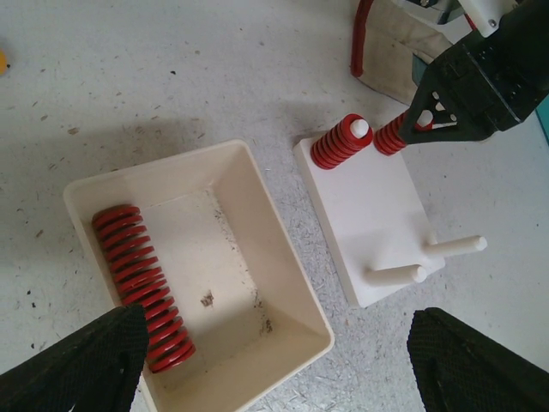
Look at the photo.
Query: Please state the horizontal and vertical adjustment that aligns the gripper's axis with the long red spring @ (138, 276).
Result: 90 mm left, 55 mm down
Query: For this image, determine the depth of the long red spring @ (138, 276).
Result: 207 mm
